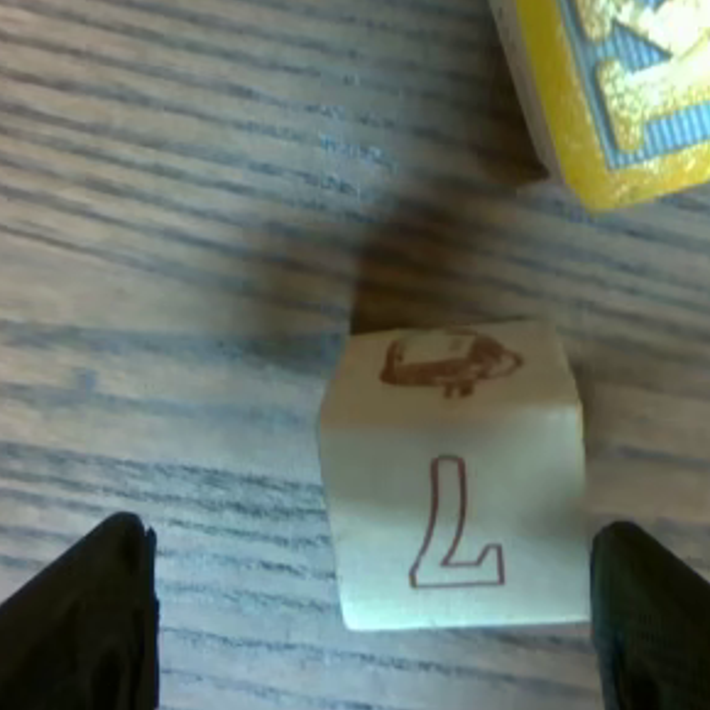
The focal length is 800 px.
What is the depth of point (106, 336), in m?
0.122
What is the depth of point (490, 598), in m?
0.094
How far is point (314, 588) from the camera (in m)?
0.131
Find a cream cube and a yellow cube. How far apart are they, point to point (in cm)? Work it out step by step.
Cream cube: at (451, 434), depth ≈ 9.0 cm
Yellow cube: at (674, 6), depth ≈ 7.5 cm
Gap in the image plane ≈ 4.8 cm
Depth gap = 9.0 - 7.5 = 1.5 cm
Straight-line distance = √(gap in the image plane² + depth gap²) = √(4.8² + 1.5²) = 5.0 cm
